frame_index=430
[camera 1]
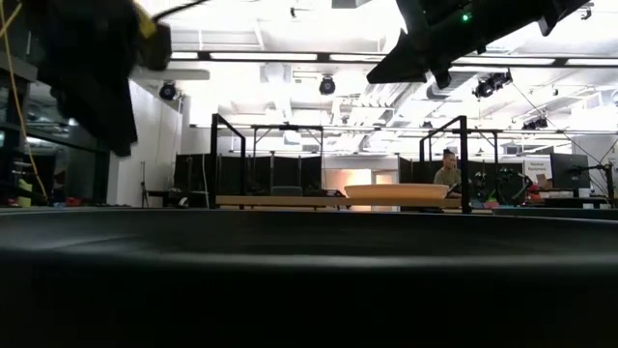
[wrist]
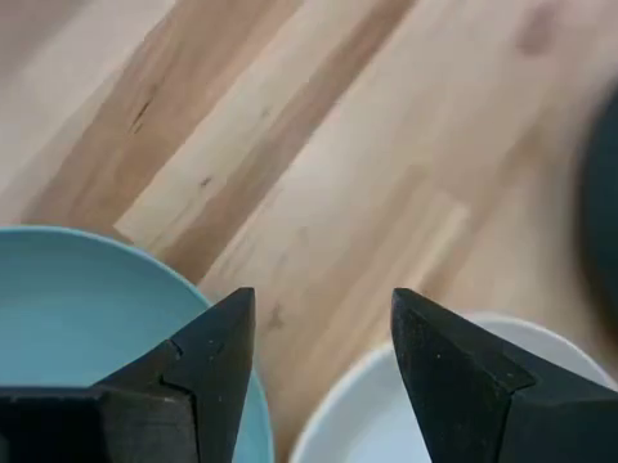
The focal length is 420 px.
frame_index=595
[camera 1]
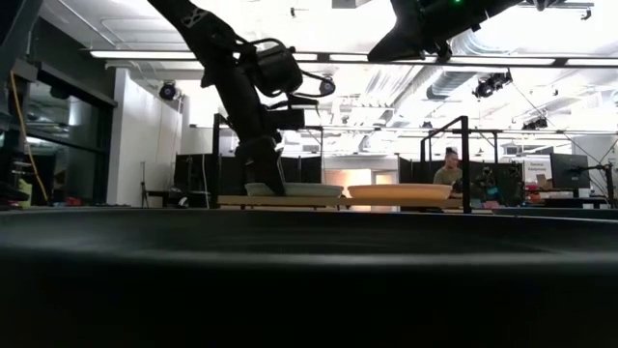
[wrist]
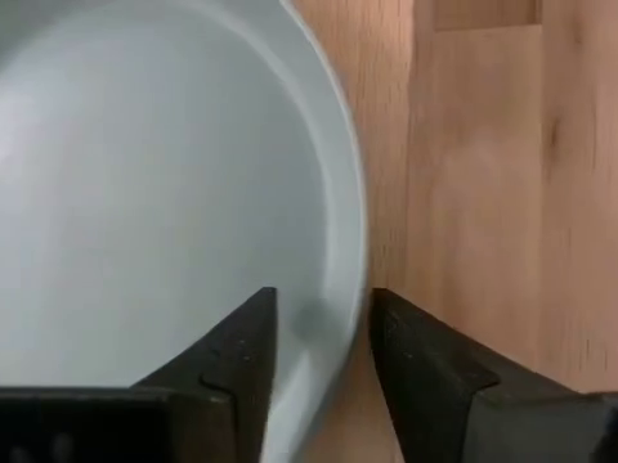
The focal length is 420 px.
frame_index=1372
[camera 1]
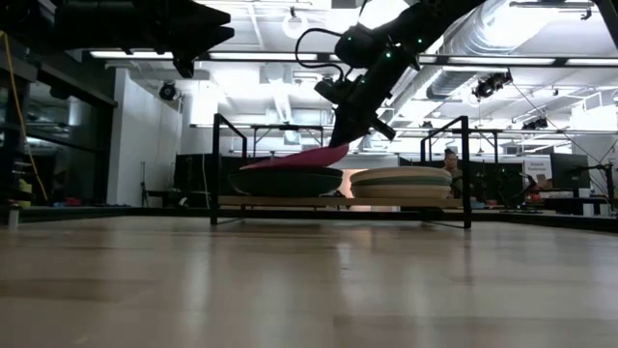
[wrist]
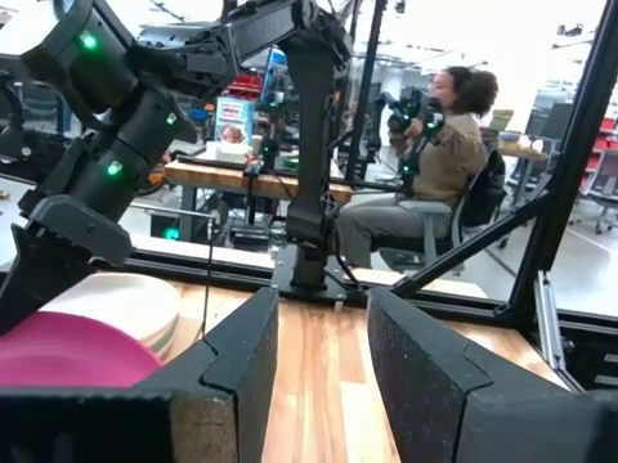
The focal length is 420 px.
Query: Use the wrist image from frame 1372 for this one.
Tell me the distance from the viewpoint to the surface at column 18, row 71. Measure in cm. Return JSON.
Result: {"estimate_cm": 26}
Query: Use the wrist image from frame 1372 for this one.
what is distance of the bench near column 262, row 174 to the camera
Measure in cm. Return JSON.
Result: {"estimate_cm": 181}
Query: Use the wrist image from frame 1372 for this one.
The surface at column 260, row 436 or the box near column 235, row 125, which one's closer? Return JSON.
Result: {"estimate": "surface at column 260, row 436"}
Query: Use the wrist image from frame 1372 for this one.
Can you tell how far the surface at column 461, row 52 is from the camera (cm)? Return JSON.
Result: {"estimate_cm": 443}
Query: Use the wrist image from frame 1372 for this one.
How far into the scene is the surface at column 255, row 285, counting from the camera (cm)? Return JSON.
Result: {"estimate_cm": 72}
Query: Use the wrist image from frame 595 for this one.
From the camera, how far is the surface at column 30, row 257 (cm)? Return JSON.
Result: {"estimate_cm": 14}
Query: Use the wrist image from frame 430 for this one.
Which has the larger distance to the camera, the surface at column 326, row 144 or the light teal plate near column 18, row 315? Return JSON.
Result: {"estimate": "surface at column 326, row 144"}
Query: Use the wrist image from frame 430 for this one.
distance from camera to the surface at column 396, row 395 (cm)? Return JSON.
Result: {"estimate_cm": 21}
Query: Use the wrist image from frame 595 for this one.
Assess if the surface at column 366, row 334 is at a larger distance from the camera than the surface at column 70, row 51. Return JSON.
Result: {"estimate": false}
